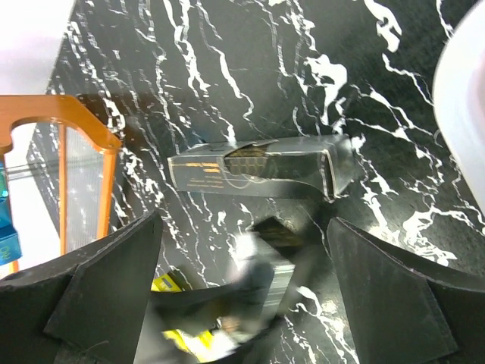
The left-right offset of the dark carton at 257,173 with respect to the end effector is thirteen millimetres to the right.
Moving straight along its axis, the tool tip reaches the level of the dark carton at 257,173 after ninety-one millimetres.
